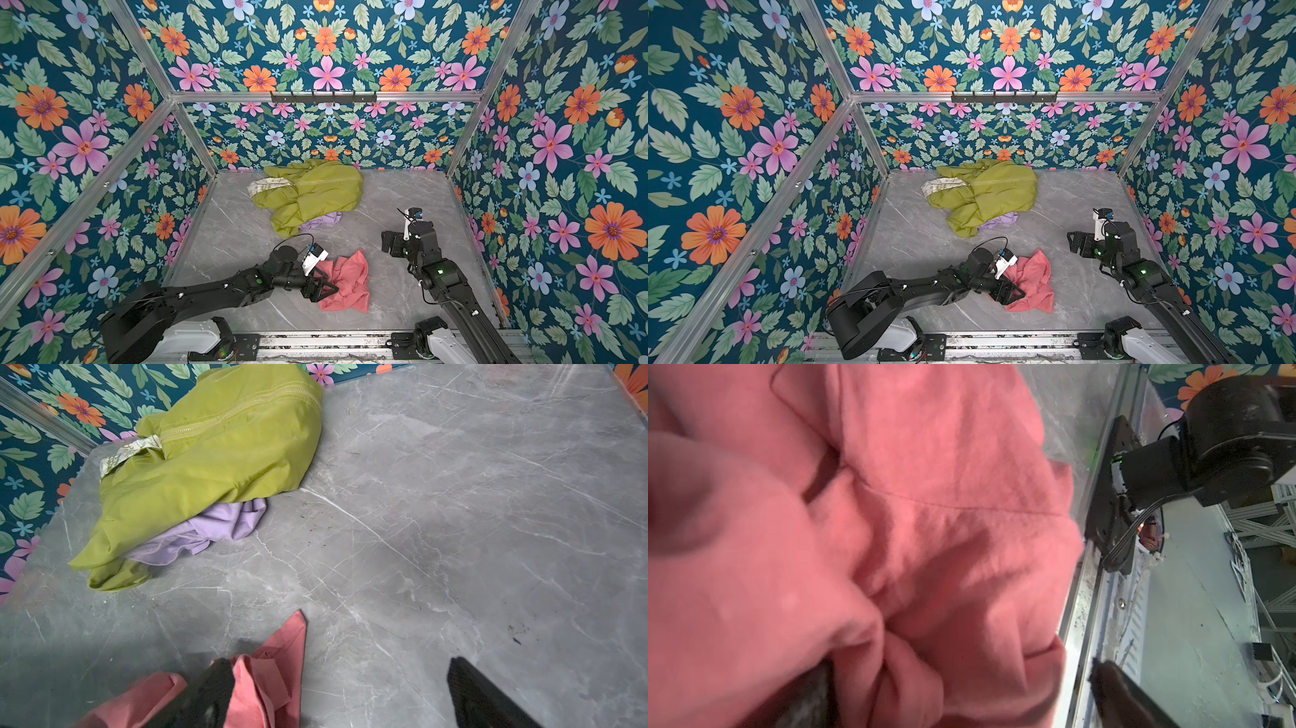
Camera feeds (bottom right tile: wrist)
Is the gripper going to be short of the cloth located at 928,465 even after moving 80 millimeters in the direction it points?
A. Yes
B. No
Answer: B
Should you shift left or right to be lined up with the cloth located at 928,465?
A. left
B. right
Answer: A
